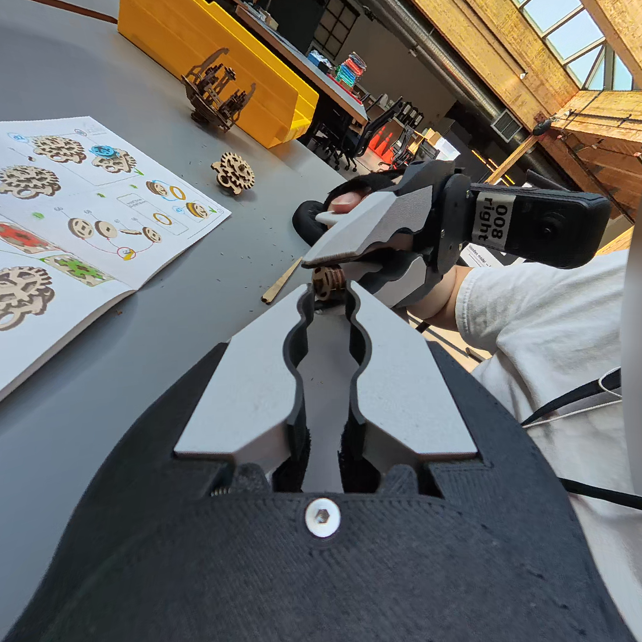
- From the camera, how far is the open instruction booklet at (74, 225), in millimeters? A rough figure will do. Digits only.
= 185
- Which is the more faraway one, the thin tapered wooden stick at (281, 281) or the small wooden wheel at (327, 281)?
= thin tapered wooden stick
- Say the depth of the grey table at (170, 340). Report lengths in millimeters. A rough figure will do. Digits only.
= 180
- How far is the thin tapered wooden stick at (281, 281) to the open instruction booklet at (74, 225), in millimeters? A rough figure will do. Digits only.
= 148
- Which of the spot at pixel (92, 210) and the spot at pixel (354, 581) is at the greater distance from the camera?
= spot at pixel (92, 210)
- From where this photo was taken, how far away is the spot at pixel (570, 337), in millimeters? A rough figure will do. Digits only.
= 278
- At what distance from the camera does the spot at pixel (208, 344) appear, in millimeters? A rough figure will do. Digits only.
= 194
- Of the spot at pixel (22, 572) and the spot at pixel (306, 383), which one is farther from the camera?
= spot at pixel (306, 383)
